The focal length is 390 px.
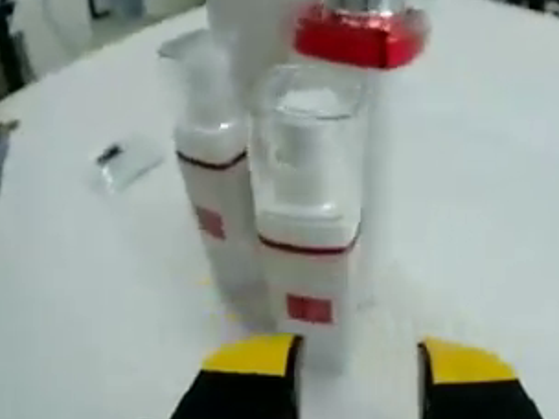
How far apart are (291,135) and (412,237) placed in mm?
145

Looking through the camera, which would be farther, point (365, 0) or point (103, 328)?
point (103, 328)

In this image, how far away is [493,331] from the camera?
0.158 metres

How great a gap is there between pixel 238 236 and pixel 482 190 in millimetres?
169

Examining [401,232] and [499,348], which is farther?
[401,232]

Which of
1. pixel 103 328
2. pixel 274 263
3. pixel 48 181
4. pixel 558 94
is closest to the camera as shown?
pixel 274 263

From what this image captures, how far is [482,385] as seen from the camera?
0.075 meters

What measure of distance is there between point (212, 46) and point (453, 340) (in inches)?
6.25

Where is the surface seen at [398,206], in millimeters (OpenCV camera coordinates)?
(71, -1, 229)

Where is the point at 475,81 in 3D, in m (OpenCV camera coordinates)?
(0.202, -0.133, 0.354)

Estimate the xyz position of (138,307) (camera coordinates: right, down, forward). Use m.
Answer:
(-0.075, 0.052, 0.191)

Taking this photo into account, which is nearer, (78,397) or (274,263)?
(274,263)

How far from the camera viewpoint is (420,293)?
182 millimetres

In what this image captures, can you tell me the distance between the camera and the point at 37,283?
0.205 meters

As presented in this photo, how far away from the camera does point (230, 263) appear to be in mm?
169

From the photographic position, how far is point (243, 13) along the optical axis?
12.7 cm

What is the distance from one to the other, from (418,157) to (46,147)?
1.078 feet

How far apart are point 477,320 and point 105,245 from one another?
0.212m

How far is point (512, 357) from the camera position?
0.146 m

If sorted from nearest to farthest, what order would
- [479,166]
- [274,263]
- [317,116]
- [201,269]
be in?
[317,116]
[274,263]
[201,269]
[479,166]

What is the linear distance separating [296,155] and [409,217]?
15.0 centimetres

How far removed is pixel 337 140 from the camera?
0.088m

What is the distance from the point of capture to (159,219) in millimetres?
239
